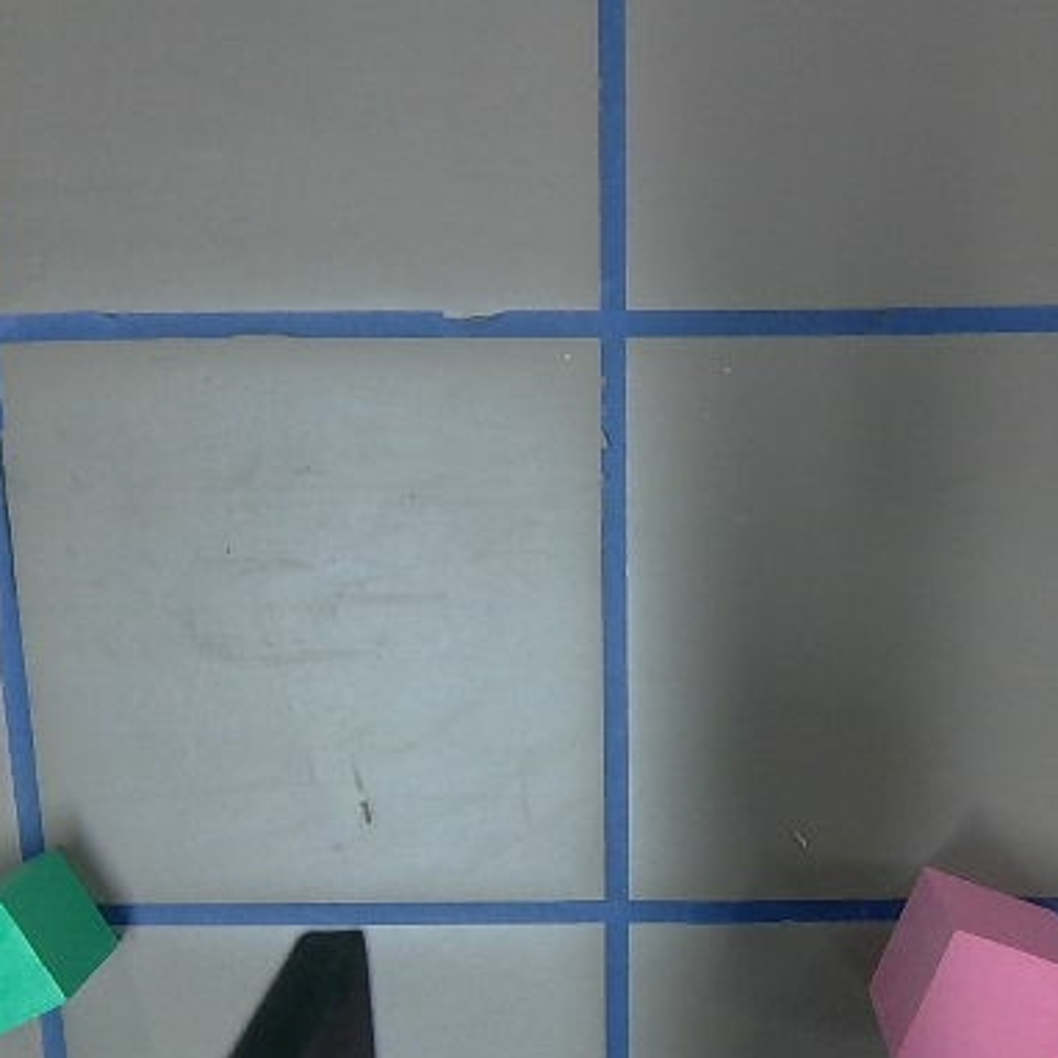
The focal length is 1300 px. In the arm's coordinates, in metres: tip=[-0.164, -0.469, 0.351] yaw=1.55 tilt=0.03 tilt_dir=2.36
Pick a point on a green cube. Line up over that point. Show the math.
Green cube: at (18, 945)
Spot straight below the gripper: (699, 571)
Error right in the picture ≈ -0.253 m
Error up in the picture ≈ -0.128 m
Picture right, in the arm's axes = (cos(yaw), sin(yaw)) = (cos(1.55), sin(1.55)) = (0.021, 1.000)
Picture up, in the arm's axes = (-sin(yaw), cos(yaw)) = (-1.000, 0.021)
Move = error right · picture right + error up · picture up = -0.253 · (0.021, 1.000) + (-0.128) · (-1.000, 0.021) = (0.123, -0.256) m
Target = tip + move = (-0.164, -0.469) + (0.123, -0.256) = (-0.041, -0.725) m
Distance to move = √(0.123² + (-0.256)²) = 0.284 m
Lined up before moving (within 0.02 m)? 0.284 ≥ 0.02, so no
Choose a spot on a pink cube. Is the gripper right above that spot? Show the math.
Pink cube: at (984, 987)
Spot straight below the gripper: (699, 571)
Error right in the picture ≈ 0.100 m
Error up in the picture ≈ -0.146 m
Picture right, in the arm's axes = (cos(yaw), sin(yaw)) = (cos(1.55), sin(1.55)) = (0.021, 1.000)
Picture up, in the arm's axes = (-sin(yaw), cos(yaw)) = (-1.000, 0.021)
Move = error right · picture right + error up · picture up = 0.100 · (0.021, 1.000) + (-0.146) · (-1.000, 0.021) = (0.148, 0.097) m
Target = tip + move = (-0.164, -0.469) + (0.148, 0.097) = (-0.016, -0.372) m
Distance to move = √(0.148² + 0.097²) = 0.177 m
Lined up (within 0.02 m)? 0.177 ≥ 0.02, so no
